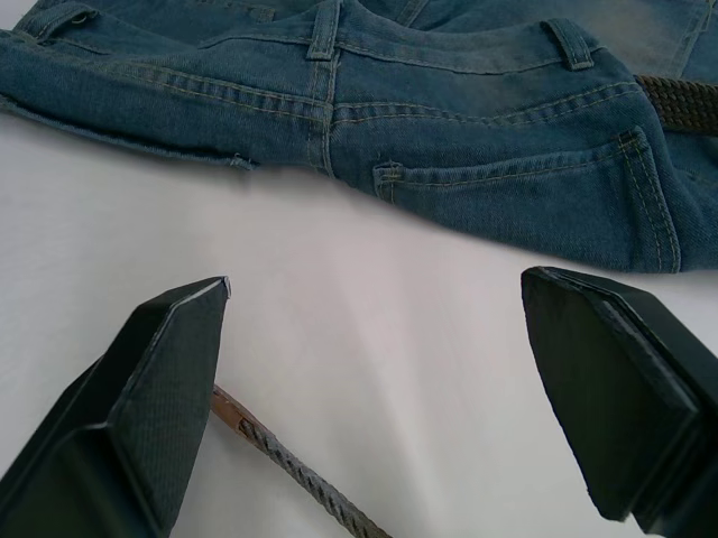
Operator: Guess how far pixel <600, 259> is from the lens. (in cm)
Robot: Somewhere near 23.3 cm.
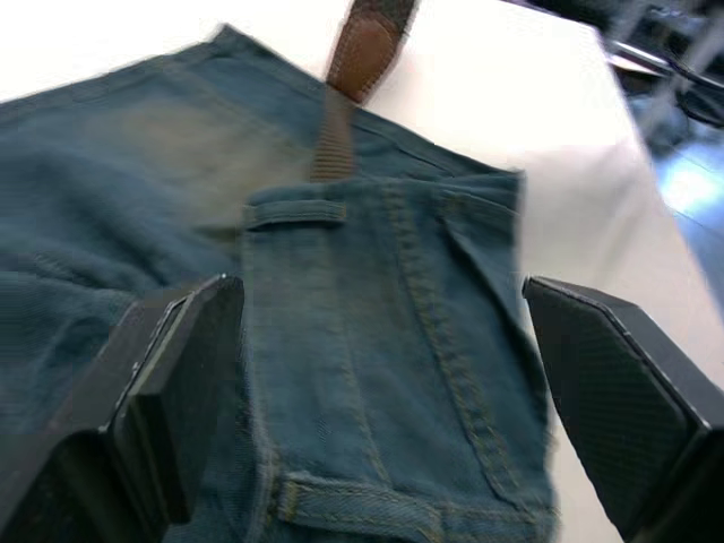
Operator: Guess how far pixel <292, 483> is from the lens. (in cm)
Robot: Somewhere near 15.3 cm.
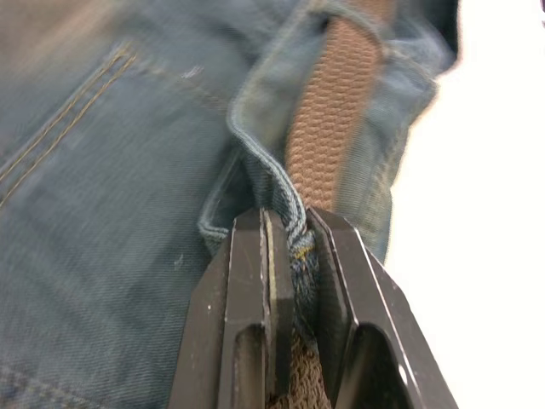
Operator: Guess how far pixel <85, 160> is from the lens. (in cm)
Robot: Somewhere near 13.6 cm.
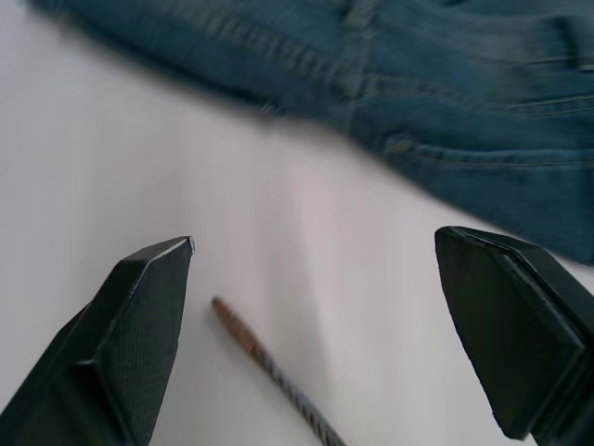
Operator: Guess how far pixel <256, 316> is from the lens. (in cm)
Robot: Somewhere near 18.1 cm.
